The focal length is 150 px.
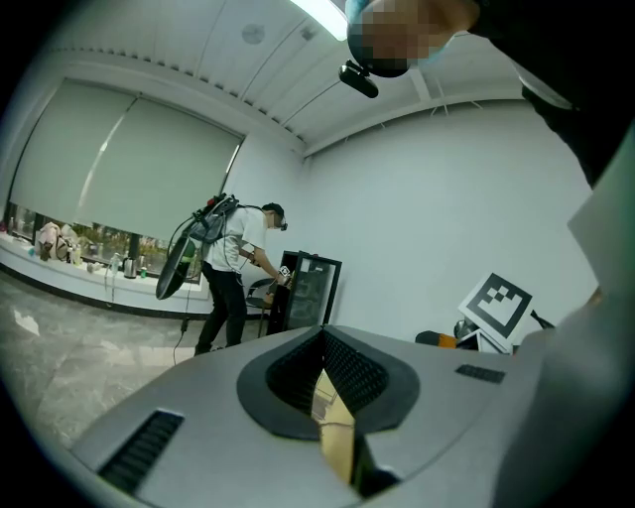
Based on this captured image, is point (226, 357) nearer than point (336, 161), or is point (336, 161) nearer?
point (226, 357)

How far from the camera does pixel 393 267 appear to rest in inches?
46.08

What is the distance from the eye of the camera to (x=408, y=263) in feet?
3.578

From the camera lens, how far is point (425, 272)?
0.985 meters

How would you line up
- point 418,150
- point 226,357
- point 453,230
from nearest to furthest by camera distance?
point 226,357 < point 453,230 < point 418,150

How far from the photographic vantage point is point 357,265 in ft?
4.645

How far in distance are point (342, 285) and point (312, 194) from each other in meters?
1.439

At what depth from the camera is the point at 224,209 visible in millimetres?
922

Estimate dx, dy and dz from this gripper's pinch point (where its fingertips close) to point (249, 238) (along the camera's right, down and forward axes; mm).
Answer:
(-525, -154, 922)

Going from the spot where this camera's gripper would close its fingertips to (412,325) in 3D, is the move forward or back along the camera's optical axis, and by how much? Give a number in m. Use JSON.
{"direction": "forward", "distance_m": 0.847}

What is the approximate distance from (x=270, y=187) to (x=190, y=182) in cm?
109.6

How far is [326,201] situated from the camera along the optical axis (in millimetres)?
1915

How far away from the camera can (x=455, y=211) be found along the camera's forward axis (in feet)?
2.897

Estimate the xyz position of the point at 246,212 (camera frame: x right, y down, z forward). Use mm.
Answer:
(-549, -295, 1030)

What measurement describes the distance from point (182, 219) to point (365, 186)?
224.2cm

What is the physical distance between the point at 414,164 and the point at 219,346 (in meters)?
2.570

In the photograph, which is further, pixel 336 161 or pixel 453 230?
pixel 336 161

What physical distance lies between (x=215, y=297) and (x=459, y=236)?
75.45 inches

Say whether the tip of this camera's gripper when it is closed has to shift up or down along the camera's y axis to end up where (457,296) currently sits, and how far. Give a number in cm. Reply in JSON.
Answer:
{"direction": "down", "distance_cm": 24.6}

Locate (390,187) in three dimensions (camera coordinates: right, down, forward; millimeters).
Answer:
(684, -640, 1319)

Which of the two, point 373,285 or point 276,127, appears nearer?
point 373,285

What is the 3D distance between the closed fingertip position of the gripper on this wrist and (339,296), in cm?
143.7

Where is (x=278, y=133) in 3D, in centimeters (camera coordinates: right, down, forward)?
(-65.5, -185.7, 192.8)

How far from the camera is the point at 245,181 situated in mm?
1807

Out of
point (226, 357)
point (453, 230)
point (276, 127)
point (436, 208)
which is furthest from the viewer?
point (276, 127)

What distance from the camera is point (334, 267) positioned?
133.3cm

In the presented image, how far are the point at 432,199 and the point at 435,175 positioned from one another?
24.8 cm
